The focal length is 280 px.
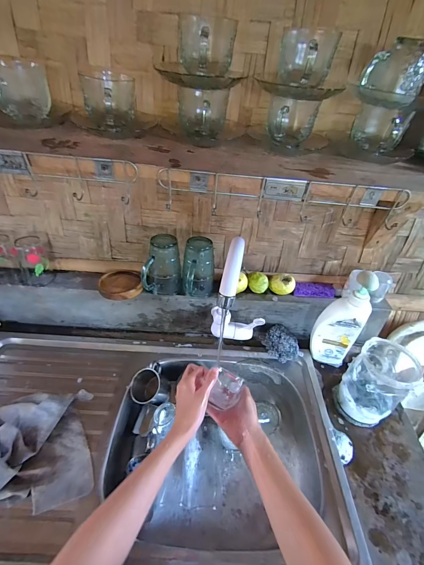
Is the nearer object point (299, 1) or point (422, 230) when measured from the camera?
point (299, 1)

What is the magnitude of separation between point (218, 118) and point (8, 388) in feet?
2.191

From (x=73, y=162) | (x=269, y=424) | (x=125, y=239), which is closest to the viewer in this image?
(x=73, y=162)

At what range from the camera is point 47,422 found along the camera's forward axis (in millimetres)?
516

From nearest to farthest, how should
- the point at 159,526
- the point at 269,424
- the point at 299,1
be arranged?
1. the point at 299,1
2. the point at 159,526
3. the point at 269,424

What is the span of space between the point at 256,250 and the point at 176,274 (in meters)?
0.200

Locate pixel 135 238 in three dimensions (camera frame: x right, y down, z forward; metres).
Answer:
(-0.181, -0.105, 0.663)

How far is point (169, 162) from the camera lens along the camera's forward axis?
394 millimetres

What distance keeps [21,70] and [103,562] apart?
2.149ft

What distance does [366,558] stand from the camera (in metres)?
0.398

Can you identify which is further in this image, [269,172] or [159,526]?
[159,526]

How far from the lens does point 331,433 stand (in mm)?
532

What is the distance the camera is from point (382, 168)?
0.449 metres

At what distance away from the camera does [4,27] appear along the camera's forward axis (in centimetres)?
45.8

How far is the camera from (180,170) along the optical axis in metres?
0.382

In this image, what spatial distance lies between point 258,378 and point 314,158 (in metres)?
0.485

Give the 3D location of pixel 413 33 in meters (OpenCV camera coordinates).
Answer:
(0.328, -0.407, 0.456)

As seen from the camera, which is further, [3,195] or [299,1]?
[3,195]

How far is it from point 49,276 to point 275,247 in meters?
0.548

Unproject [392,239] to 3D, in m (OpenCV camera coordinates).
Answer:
(0.413, -0.099, 0.638)

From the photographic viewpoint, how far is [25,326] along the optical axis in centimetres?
70.6

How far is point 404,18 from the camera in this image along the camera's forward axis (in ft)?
1.479

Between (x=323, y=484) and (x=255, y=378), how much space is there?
240 millimetres
